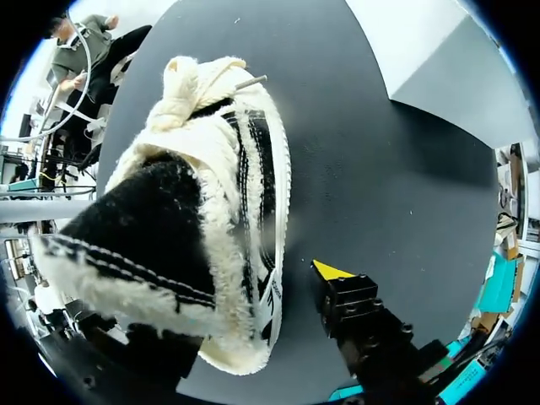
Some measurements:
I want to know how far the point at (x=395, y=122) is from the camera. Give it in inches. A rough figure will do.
about 5 inches
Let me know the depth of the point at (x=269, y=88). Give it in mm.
about 141 millimetres
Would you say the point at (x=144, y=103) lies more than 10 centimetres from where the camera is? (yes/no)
yes
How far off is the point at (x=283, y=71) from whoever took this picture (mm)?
about 140 millimetres
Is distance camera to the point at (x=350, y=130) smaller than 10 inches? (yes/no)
yes
